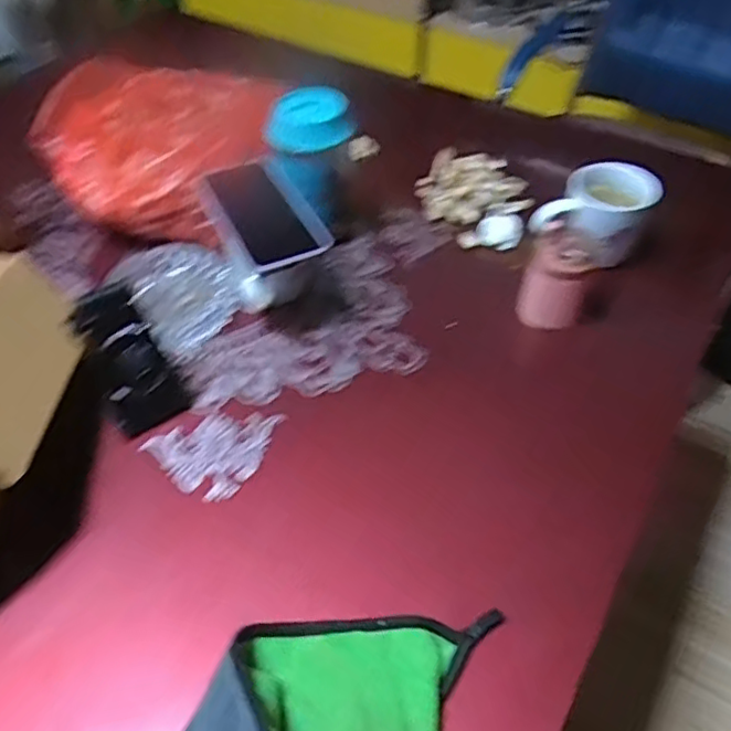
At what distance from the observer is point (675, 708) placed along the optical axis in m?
1.182

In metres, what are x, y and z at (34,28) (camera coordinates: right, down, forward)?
(-1.057, -1.078, 2.144)

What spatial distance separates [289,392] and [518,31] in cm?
176.6

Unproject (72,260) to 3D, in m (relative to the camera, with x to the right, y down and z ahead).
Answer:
(-0.303, -0.109, 0.693)

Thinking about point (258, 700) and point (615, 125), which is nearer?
point (258, 700)

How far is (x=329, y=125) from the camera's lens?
25.03 inches

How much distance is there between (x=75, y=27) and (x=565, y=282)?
2.199m

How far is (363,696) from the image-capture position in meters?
0.415

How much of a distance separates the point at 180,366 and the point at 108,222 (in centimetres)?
18.9

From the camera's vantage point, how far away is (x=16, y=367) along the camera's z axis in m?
0.498

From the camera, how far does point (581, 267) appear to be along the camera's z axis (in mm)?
595

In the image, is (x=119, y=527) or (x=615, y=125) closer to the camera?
(x=119, y=527)

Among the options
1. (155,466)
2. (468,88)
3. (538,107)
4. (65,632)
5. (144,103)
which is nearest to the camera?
(65,632)

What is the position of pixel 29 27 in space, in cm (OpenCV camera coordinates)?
(-107.1, -107.8, 213.7)

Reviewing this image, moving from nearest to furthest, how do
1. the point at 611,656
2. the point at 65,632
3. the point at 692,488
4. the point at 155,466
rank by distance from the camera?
1. the point at 65,632
2. the point at 155,466
3. the point at 611,656
4. the point at 692,488

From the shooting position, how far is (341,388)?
1.965 feet

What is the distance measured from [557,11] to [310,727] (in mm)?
1936

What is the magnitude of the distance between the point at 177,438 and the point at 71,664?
0.602ft

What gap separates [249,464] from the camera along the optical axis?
0.547m

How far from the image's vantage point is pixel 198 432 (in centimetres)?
57.1

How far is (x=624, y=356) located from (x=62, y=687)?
1.361 m

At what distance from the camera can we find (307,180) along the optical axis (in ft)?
2.156

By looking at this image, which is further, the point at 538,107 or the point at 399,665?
the point at 538,107
